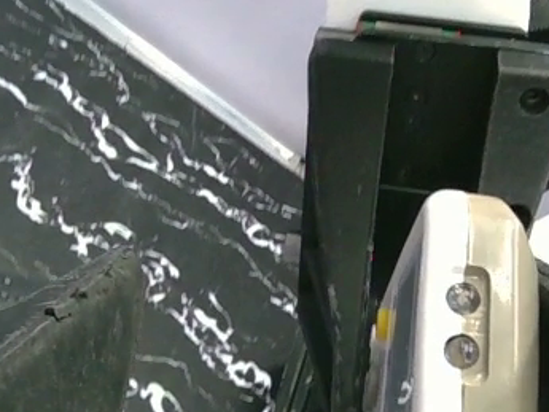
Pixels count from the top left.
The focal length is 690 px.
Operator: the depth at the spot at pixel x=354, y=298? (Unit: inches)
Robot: The spot at pixel x=354, y=298 sits about 7.3 inches away.
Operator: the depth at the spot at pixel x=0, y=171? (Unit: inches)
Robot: The spot at pixel x=0, y=171 sits about 23.1 inches away.
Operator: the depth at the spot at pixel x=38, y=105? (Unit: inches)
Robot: The spot at pixel x=38, y=105 sits about 25.4 inches away.
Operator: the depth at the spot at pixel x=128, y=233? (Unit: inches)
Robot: The spot at pixel x=128, y=233 sits about 24.6 inches away.
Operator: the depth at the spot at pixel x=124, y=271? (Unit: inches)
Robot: The spot at pixel x=124, y=271 sits about 5.5 inches away.
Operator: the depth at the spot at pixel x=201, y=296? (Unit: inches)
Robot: The spot at pixel x=201, y=296 sits about 24.8 inches away.
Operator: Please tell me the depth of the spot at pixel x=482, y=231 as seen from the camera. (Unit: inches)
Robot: I'd estimate 4.1 inches.
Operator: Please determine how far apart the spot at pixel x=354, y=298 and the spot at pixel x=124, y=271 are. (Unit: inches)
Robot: Roughly 2.7 inches.
